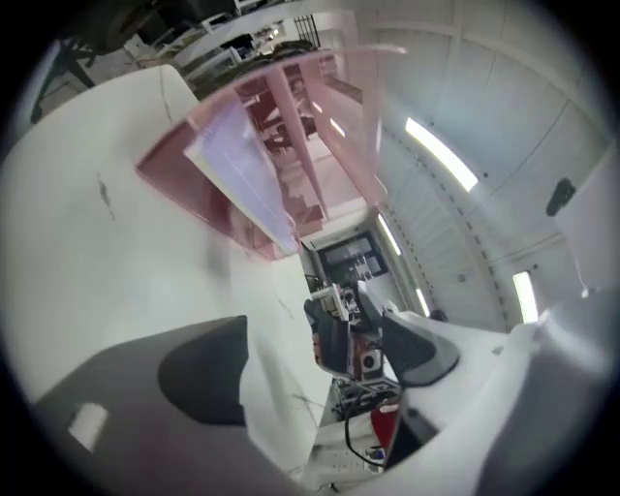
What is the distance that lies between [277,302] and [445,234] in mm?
3023

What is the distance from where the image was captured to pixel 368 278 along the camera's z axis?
15.599 ft

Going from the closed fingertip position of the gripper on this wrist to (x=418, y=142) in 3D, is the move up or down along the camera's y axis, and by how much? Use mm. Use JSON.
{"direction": "up", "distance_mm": 1748}

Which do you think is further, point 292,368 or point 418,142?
point 418,142

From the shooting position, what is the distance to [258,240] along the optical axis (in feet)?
0.925

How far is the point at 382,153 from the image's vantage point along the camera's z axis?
2909mm

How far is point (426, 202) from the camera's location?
89.30 inches

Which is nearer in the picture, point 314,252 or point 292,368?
point 292,368

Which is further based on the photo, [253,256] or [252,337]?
[253,256]

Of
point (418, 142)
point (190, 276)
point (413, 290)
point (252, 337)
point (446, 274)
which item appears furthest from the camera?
point (413, 290)

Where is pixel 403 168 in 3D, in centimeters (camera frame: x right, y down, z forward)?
(184.9, -160.2, 247.6)

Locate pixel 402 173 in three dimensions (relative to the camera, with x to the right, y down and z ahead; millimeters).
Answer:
(1883, -1527, 2587)

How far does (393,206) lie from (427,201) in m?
1.284

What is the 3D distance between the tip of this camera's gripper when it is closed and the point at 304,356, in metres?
0.318

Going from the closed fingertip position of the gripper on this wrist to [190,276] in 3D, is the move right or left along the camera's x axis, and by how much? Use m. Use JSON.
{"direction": "left", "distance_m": 0.138}

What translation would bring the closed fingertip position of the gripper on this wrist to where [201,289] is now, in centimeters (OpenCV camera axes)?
(-13.2, -0.6, 2.9)

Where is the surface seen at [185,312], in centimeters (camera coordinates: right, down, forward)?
(-12.2, 6.3, 10.8)

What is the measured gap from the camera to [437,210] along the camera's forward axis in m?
2.065

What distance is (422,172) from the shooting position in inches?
75.07

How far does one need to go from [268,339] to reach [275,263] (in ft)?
0.633

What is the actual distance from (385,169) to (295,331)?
392.1cm

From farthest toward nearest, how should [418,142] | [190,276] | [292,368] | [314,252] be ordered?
[314,252] → [418,142] → [292,368] → [190,276]

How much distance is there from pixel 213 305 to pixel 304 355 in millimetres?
297

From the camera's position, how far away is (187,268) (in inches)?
5.01

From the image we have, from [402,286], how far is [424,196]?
3.222m

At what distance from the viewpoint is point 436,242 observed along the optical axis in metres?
2.370

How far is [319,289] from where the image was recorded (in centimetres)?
301.9
